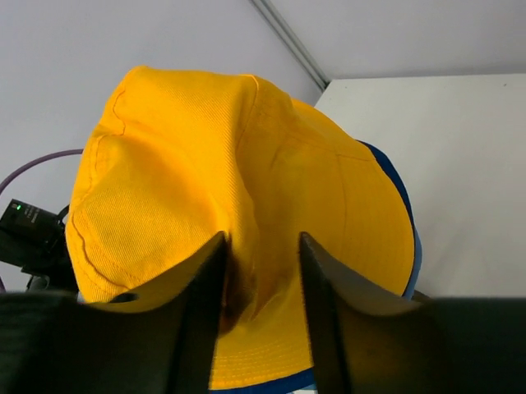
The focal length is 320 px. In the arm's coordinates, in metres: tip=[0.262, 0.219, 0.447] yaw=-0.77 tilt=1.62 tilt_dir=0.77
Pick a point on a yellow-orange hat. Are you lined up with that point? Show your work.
Yellow-orange hat: at (194, 155)
Going straight down, the gripper lands at: (264, 235)
Gap right in the picture ≈ -0.009 m
Gap up in the picture ≈ 0.028 m
Picture right, in the arm's axes = (cos(yaw), sin(yaw)) = (cos(-0.77), sin(-0.77)) = (0.718, -0.696)
Picture up, in the arm's axes = (-sin(yaw), cos(yaw)) = (0.696, 0.718)
Move = gap right · picture right + gap up · picture up = -0.009 · (0.718, -0.696) + 0.028 · (0.696, 0.718) = (0.013, 0.026) m
New position = tip + move = (0.262, 0.219) + (0.013, 0.026) = (0.275, 0.245) m
Distance to move = √(0.013² + 0.026²) = 0.029 m
Lined up (within 0.02 m)? 0.029 ≥ 0.02, so no
